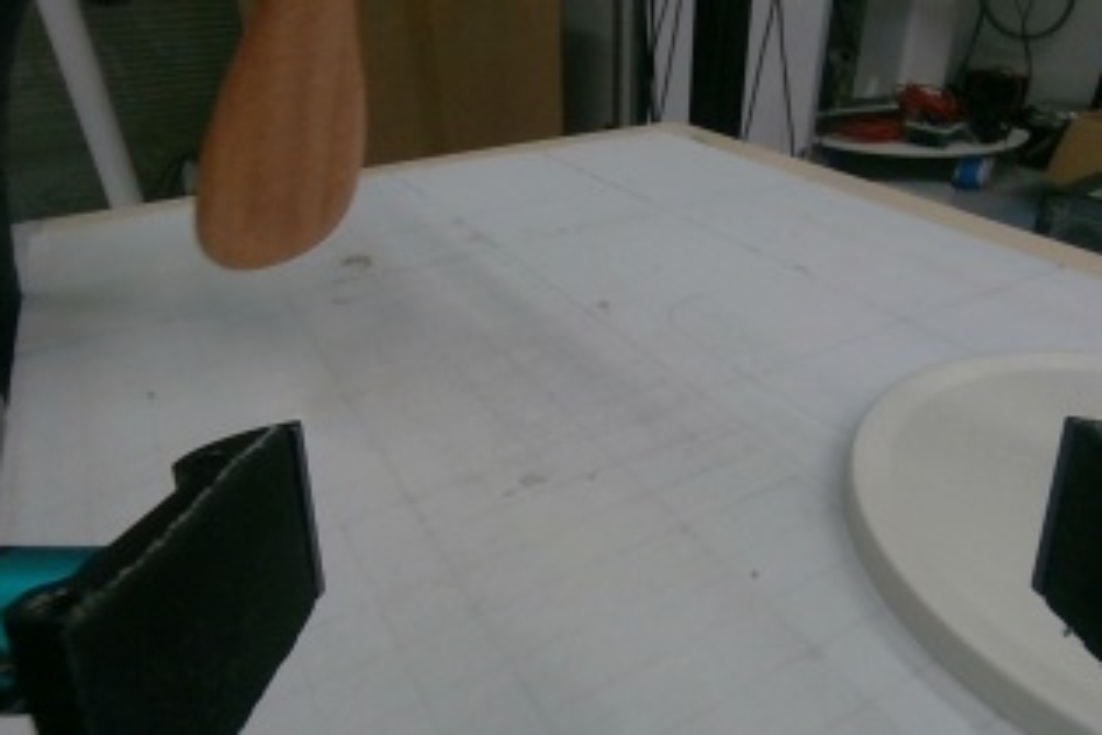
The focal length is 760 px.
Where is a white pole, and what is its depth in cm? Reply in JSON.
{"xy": [106, 162], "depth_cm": 206.6}
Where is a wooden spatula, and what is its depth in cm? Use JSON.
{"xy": [281, 141], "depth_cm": 26.1}
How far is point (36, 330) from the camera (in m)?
0.375
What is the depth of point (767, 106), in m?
1.674
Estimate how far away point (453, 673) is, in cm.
19.8
